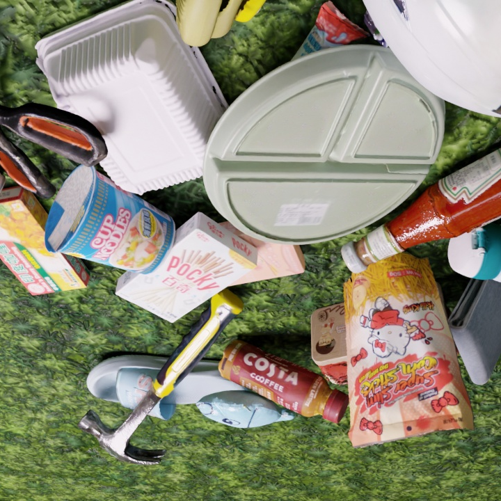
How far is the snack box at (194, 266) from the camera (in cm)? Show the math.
Opposite edges: (143, 308), (234, 233)
True span across the line of sight ≈ 13.2 cm
Apparent span = √((234 − 143)² + (308 − 233)²) = 118 px
Focal length ≈ 640 px
Distance = focal length × true span / apparent span = 640 × 13.2 / 118 = 71.6 cm
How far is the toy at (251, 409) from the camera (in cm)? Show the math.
Opposite edges: (200, 412), (291, 412)
True span across the line of sight ≈ 12.9 cm
Apparent span = 291 − 200 = 91 px
Distance = focal length × true span / apparent span = 640 × 12.9 / 91 = 90.7 cm
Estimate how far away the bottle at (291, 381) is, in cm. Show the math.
Opposite edges: (223, 353), (345, 410)
True span across the line of sight ≈ 18.0 cm
Apparent span = √((345 − 223)² + (410 − 353)²) = 135 px
Distance = focal length × true span / apparent span = 640 × 18.0 / 135 = 85.3 cm
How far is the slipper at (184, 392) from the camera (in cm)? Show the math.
Opposite edges: (88, 375), (245, 388)
True span across the line of sight ≈ 23.4 cm
Apparent span = √((245 − 88)² + (388 − 375)²) = 158 px
Distance = focal length × true span / apparent span = 640 × 23.4 / 158 = 94.8 cm
